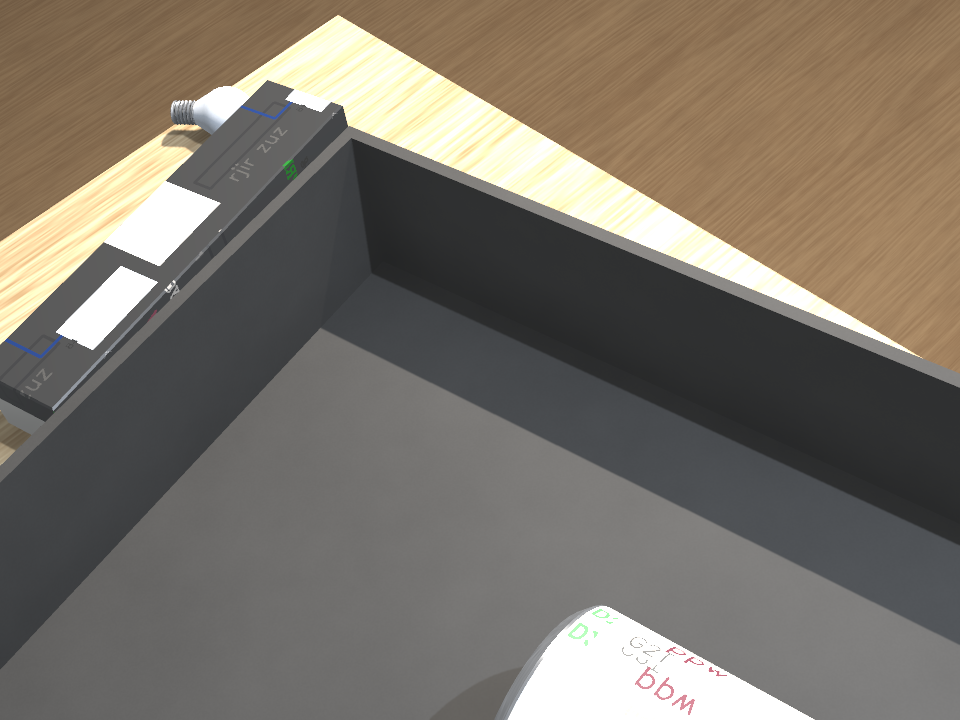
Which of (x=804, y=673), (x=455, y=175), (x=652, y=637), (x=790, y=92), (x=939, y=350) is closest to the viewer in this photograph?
(x=652, y=637)

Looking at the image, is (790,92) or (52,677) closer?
(52,677)

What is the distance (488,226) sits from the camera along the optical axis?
0.53m

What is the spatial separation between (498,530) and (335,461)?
0.240 feet

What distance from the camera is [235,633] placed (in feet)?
1.61

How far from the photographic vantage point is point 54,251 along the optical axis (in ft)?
2.08

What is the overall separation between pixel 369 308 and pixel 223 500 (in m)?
0.11

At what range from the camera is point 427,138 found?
2.133 ft

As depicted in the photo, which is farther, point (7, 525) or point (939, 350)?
point (939, 350)

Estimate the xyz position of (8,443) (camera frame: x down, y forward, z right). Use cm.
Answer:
(3.4, 56.4, -19.4)

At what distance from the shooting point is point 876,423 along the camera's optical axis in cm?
47.2

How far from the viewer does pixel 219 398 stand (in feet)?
1.77

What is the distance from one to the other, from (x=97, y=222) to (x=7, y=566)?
21.5 cm

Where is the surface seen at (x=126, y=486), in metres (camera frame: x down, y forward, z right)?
(0.047, 0.513, -0.132)

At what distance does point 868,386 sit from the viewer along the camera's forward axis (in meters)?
0.46

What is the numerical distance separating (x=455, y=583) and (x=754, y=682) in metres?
0.11

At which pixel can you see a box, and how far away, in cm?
(162,248), 57.2 cm

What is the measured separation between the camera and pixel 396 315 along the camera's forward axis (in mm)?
578
